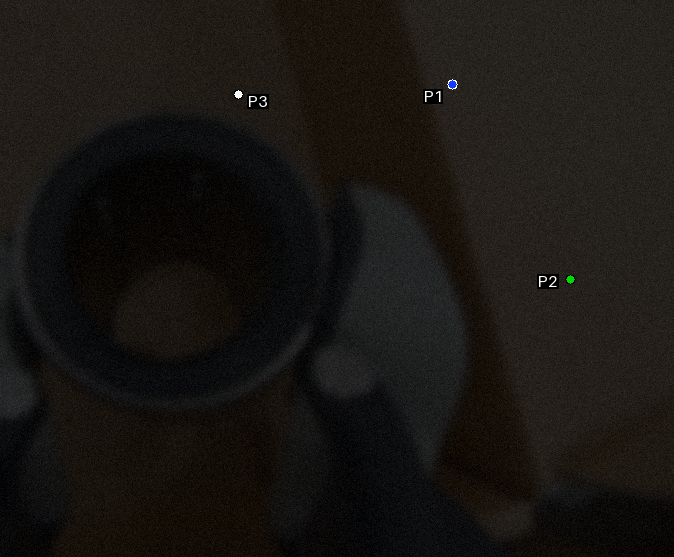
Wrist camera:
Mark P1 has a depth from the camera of 15.2 cm.
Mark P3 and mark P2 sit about 11.3 cm from each other.
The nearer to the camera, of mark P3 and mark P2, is mark P2.
